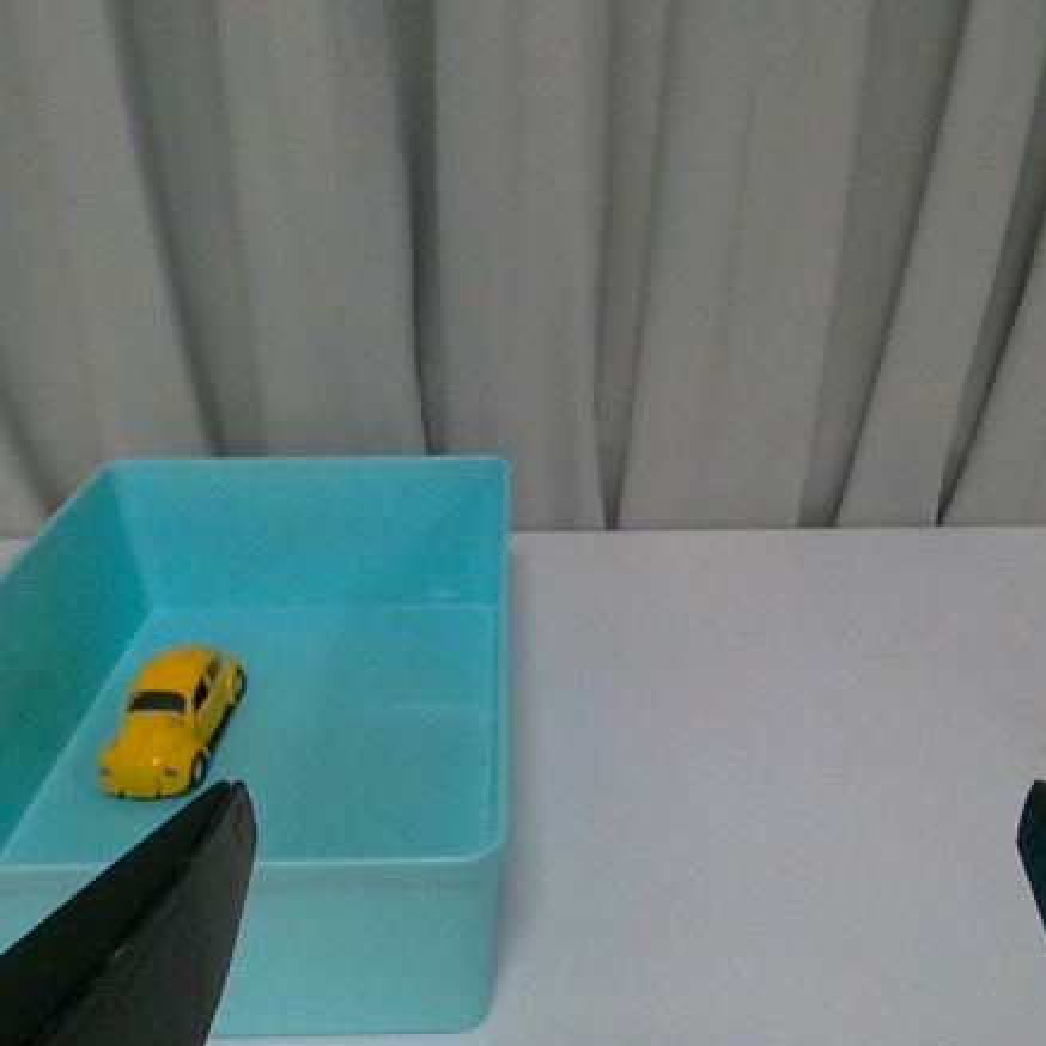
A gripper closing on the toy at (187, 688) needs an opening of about 4.6 centimeters.
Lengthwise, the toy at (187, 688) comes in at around 8.1 centimeters.
